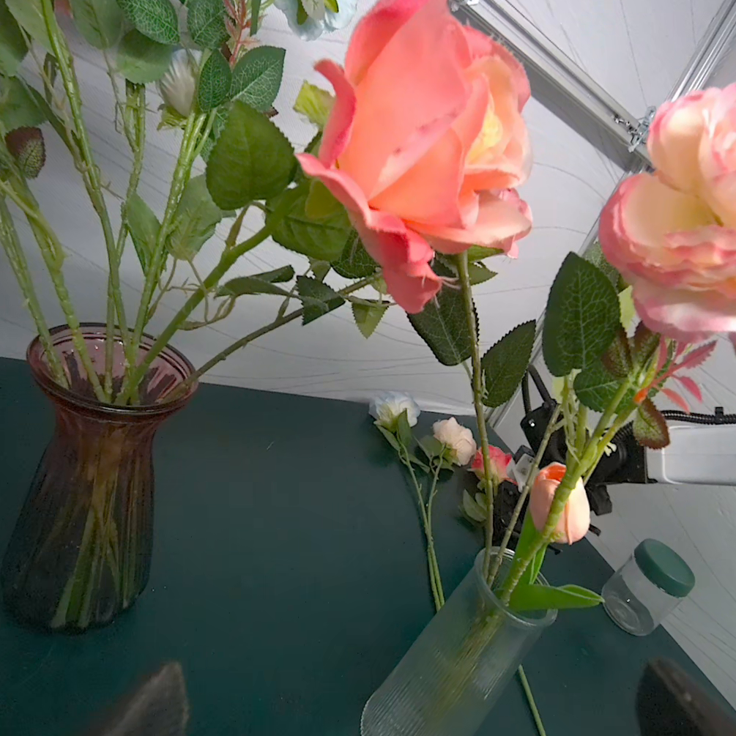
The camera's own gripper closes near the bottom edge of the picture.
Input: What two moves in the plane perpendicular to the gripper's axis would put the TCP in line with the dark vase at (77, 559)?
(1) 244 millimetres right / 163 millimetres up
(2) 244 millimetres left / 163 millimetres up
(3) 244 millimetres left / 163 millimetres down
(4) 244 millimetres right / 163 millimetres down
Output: (3)
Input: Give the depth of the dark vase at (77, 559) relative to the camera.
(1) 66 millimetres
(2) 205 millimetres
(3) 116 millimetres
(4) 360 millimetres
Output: (4)
